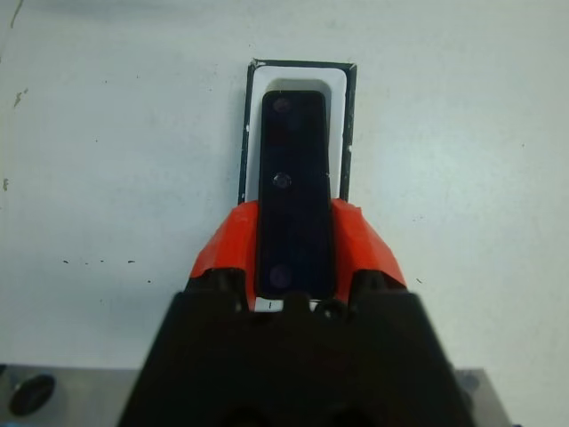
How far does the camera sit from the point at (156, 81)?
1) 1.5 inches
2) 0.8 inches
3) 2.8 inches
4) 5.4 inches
4
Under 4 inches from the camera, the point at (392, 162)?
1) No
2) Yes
1
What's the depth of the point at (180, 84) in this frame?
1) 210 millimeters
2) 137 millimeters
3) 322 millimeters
2
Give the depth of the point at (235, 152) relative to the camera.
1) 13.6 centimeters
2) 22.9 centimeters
1
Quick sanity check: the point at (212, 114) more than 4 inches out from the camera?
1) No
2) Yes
2
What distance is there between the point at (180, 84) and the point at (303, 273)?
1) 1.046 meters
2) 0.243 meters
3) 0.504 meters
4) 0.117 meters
4
